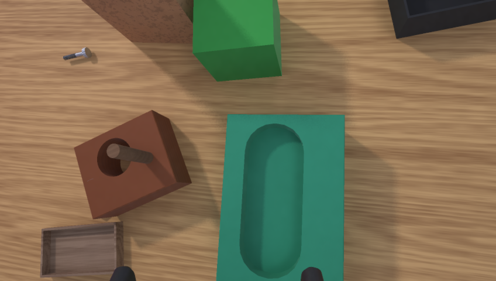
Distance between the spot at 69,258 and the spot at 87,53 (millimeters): 184
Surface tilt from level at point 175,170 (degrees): 89
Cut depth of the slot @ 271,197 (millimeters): 13
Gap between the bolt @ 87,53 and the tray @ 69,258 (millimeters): 153
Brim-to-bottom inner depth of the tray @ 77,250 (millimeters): 8
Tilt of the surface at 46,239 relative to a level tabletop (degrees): 90
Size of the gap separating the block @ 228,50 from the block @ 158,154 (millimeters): 52
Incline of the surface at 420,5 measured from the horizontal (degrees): 0
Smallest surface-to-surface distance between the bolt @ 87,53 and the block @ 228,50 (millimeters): 125
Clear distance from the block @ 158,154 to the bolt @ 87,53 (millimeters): 89
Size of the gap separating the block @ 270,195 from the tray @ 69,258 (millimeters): 91
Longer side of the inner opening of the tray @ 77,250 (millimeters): 67
